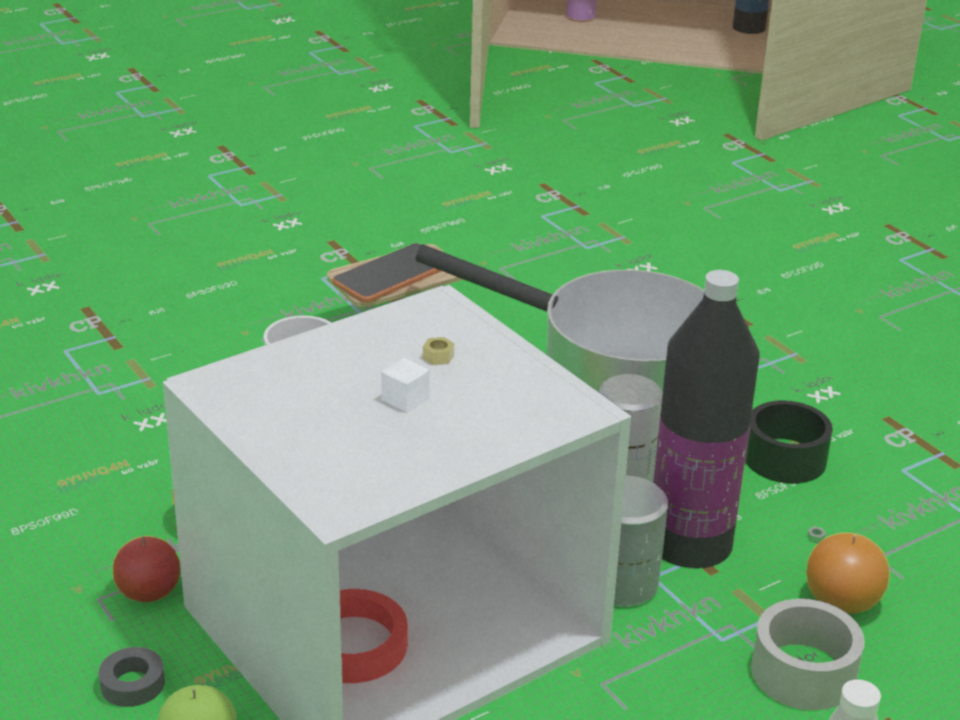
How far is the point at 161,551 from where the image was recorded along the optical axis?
1533mm

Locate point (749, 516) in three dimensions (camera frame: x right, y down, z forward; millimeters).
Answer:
(284, 165, 1692)

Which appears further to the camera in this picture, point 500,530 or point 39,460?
point 39,460

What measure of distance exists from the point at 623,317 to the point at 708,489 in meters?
0.408

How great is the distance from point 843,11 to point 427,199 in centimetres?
72.4

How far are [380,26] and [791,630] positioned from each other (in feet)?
5.427

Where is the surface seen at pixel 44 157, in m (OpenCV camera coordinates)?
(-0.643, -0.299, 2.375)

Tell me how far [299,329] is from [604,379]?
345 millimetres

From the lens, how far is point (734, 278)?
1.488 m

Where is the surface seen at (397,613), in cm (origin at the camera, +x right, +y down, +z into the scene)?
(-7.7, 23.6, 149.8)

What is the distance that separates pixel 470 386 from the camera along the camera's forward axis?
4.656 ft

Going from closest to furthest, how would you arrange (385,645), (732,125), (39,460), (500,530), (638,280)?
(385,645), (500,530), (39,460), (638,280), (732,125)

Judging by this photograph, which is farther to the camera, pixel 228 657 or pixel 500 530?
pixel 500 530

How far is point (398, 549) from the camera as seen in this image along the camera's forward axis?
1.614 m

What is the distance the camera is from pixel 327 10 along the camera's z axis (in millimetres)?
2917

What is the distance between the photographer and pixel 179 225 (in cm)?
220.7

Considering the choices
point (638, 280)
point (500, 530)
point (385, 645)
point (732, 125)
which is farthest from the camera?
point (732, 125)

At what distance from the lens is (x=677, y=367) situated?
1.511 metres

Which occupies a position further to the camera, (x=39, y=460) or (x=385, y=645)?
(x=39, y=460)

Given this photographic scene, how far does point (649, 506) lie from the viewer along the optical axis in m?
1.522

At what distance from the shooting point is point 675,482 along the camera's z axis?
5.157 feet

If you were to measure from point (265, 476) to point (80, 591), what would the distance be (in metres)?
0.366

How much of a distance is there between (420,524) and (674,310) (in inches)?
17.65
